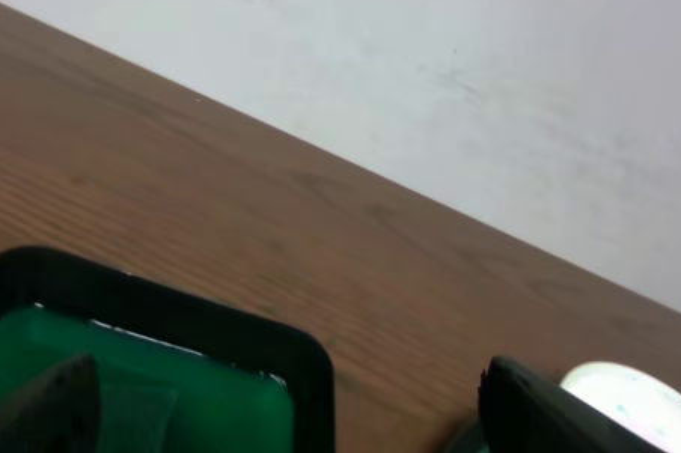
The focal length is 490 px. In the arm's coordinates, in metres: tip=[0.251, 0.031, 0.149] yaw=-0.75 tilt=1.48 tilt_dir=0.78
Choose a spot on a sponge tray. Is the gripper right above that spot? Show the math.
Sponge tray: pixel (183, 349)
Going straight down, the gripper lands: below the image
Error right in the image ≈ -0.003 m
Error up in the image ≈ 0.134 m
Image right, in the arm's axes = (cos(yaw), sin(yaw)) = (cos(-0.75), sin(-0.75)) = (0.732, -0.682)
Image up, in the arm's axes = (-sin(yaw), cos(yaw)) = (0.682, 0.732)
Move = error right * image right + error up * image up = -0.003 * (0.732, -0.682) + 0.134 * (0.682, 0.732) = (0.089, 0.100) m
Target = tip + move = (0.251, 0.031) + (0.089, 0.100) = (0.340, 0.131) m
Length of the move = sqrt(0.089^2 + 0.100^2) = 0.134 m
Lined up (within 0.02 m)? 0.134 >= 0.02, so no
